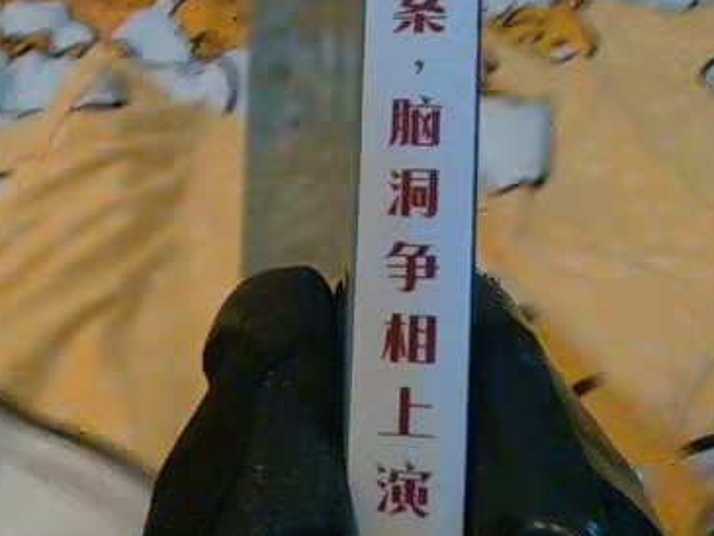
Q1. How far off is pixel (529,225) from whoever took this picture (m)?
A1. 0.465 meters

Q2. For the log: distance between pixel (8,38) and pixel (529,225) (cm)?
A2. 46.4 centimeters

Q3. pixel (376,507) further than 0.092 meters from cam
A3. nope

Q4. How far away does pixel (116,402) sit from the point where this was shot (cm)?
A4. 32.1 centimeters

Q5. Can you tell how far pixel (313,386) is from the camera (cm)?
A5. 7.1 centimeters

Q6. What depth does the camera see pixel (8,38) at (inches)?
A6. 25.5 inches

